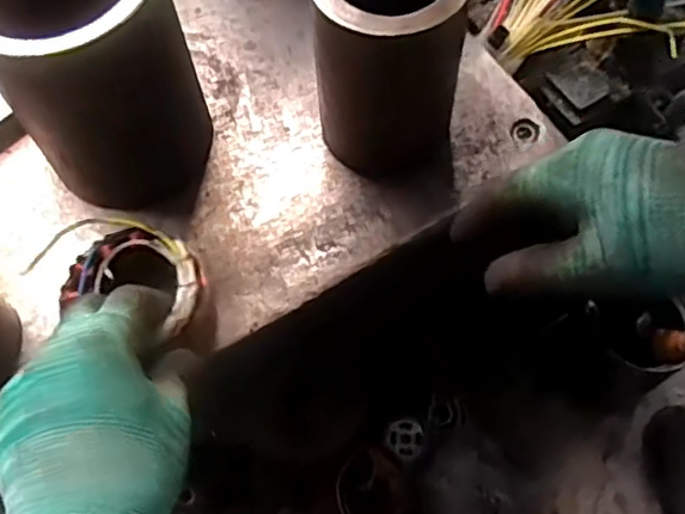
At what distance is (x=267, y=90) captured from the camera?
52.4cm

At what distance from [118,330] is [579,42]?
0.487m

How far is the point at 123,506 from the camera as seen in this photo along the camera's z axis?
0.309 meters

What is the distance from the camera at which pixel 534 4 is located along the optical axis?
613 millimetres

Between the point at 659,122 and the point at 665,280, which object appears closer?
the point at 665,280

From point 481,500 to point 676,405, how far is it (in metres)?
0.250

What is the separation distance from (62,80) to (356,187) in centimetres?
19.6

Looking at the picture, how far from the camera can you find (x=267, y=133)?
50.6 cm

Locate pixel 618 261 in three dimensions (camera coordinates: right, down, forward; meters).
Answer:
(0.123, 0.002, 0.324)

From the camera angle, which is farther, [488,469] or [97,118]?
[488,469]

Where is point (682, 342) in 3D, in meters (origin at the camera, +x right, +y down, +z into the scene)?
(0.328, 0.083, 0.708)

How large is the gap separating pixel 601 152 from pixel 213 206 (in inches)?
9.89

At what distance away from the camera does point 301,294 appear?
452 mm

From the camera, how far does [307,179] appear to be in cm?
48.8

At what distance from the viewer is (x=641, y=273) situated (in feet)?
1.057

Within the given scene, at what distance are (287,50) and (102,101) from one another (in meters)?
0.168

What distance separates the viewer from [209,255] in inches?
18.27

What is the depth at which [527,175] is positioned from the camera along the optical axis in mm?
355

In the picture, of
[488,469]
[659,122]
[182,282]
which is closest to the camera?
[182,282]

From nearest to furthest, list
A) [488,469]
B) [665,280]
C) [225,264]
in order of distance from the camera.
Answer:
[665,280]
[225,264]
[488,469]

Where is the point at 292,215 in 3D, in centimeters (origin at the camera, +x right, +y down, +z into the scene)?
(-3.4, -2.7, 47.5)

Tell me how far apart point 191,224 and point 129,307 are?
0.410 ft

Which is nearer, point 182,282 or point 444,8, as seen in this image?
point 444,8
